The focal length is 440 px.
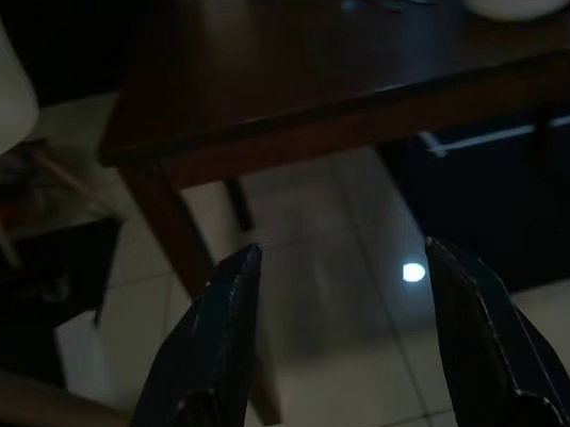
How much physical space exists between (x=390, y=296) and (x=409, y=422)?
285 millimetres

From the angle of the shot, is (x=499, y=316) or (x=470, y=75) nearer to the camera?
(x=499, y=316)

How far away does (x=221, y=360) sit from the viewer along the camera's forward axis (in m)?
0.073

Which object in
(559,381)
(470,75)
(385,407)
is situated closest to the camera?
(559,381)

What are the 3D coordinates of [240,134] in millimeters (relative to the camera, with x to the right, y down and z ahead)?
(-43, -75, 416)

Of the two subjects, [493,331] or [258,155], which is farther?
[258,155]

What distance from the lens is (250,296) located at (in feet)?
0.312

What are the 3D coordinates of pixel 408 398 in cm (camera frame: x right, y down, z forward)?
(23.9, 35.9, 83.5)

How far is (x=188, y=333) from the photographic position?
77 millimetres

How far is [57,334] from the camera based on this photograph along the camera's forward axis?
111.2 centimetres

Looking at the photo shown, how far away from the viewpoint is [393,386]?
860mm

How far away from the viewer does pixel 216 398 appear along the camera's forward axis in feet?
0.226

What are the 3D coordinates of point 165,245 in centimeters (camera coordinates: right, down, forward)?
(-13.4, 3.6, 49.9)

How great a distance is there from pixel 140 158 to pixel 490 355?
1.306 feet

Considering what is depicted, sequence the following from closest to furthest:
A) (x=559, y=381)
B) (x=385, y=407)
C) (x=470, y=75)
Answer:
1. (x=559, y=381)
2. (x=470, y=75)
3. (x=385, y=407)

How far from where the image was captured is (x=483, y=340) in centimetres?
7.5

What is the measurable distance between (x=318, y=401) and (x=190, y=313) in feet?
2.845

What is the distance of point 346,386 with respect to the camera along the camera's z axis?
88.1 centimetres

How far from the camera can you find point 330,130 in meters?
0.422

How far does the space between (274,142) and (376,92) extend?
109 millimetres

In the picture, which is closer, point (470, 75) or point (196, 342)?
point (196, 342)

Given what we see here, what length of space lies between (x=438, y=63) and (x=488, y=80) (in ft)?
0.166

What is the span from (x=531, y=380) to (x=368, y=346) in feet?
3.007
